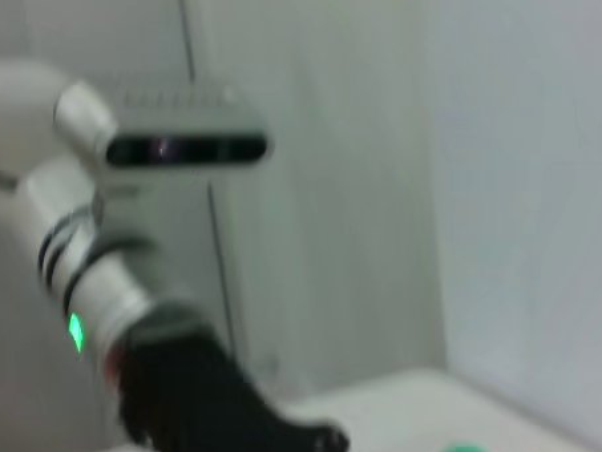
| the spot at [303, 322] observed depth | 1.41 m |
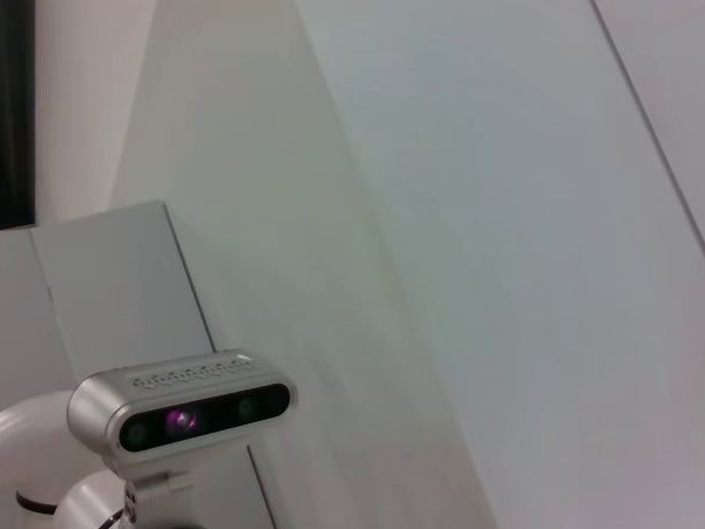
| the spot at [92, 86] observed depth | 2.35 m |
